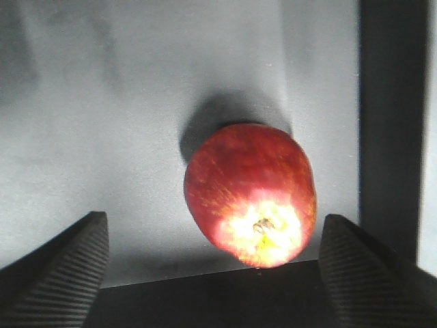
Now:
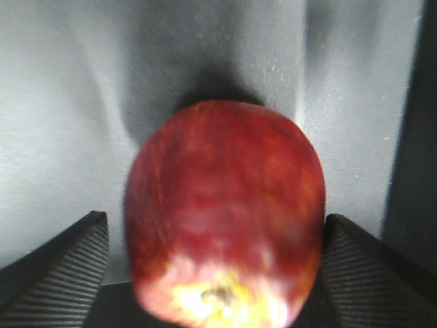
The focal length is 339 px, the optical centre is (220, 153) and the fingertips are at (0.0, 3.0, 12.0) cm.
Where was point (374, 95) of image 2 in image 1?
[337, 125]
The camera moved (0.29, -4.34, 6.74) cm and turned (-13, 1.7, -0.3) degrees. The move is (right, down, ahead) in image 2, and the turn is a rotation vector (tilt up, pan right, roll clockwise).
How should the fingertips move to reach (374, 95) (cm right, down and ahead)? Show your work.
In image 1: (337, 125)
Lens distortion: small
Without the rotation = (337, 125) rotated by (13, -1.7, 0.3) degrees = (331, 46)
Shift in y = 46 - 95 = -49 px
Pixels from centre = 46 - 153 = -107 px
Depth = (focal length · move down - pixels from centre · move ahead) / shift = (339 · (-4.34) - (-107) · 6.74) / (-49) = (-1471.26 - (-721.18)) / (-49) = -750.08 / (-49) = 15.3 cm
Right of the camera = (x - centre x) · depth / focal length = (374 - 220) · 15.3 / 339 = 7.0 cm
Down from the camera = (y - centre y) · depth / focal length = (95 - 153) · 15.3 / 339 = -2.6 cm
Offset = (right, down, depth) - fingertips = (7.0, -2.6, 15.3) - (0.0, 3.0, 12.0) = (7.0, -5.6, 3.3) cm
Is that point where the fingertips would close? no
